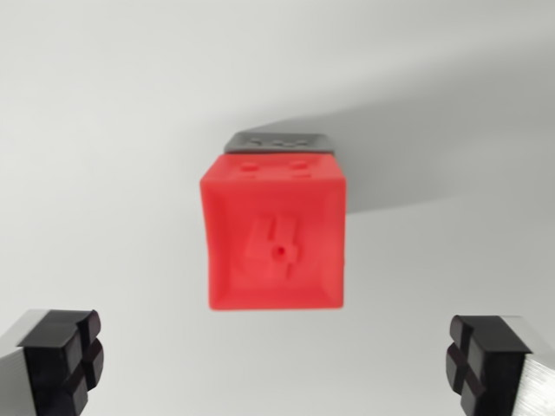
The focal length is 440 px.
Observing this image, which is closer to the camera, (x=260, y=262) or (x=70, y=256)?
(x=260, y=262)

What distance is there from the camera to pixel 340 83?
0.823 feet

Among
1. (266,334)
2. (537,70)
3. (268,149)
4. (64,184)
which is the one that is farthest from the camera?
(266,334)

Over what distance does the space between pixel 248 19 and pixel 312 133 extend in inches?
2.81

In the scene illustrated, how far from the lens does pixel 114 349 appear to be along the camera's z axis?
0.300 metres

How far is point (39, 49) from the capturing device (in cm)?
24.7

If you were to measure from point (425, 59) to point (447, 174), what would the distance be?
68 mm

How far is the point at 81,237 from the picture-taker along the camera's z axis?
278 millimetres

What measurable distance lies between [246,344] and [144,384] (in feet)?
0.258

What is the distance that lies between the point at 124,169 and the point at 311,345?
0.548 ft

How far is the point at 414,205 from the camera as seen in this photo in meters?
0.271

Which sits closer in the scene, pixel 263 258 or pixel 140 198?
pixel 263 258

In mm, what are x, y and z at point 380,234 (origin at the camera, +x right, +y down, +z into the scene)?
(60, 16, 276)

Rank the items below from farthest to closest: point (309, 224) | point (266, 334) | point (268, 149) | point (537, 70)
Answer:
point (266, 334)
point (537, 70)
point (268, 149)
point (309, 224)

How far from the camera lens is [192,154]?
263 millimetres

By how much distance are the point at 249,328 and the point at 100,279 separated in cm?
10.2

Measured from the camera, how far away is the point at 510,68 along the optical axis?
24.7cm

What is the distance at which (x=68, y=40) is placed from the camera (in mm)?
246

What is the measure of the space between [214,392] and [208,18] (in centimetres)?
24.3

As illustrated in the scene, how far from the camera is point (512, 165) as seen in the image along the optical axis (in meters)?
0.263

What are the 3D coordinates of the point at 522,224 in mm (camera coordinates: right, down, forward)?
(147, 10, 274)

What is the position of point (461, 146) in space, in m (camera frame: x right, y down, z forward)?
(0.105, -0.037, 0.260)

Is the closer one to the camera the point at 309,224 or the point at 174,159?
the point at 309,224
